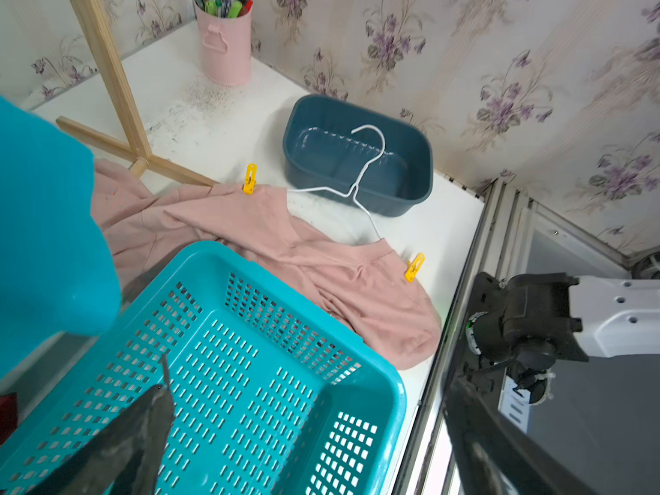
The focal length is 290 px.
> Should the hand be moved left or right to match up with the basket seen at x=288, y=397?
Left.
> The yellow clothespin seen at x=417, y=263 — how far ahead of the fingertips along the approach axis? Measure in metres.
0.310 m.
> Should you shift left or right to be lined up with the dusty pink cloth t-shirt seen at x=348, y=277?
Right.
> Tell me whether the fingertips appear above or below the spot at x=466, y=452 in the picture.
Above.
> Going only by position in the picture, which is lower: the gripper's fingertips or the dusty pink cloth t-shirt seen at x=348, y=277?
The gripper's fingertips.
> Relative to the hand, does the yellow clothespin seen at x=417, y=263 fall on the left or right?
Right.
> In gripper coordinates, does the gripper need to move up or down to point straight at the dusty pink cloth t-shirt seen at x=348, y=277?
Down.
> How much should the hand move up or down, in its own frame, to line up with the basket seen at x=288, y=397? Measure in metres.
Down by 0.232 m.
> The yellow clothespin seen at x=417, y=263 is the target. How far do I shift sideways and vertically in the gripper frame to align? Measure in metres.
Right by 0.162 m, down by 0.147 m.
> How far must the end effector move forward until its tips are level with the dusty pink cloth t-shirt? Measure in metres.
0.259 m.
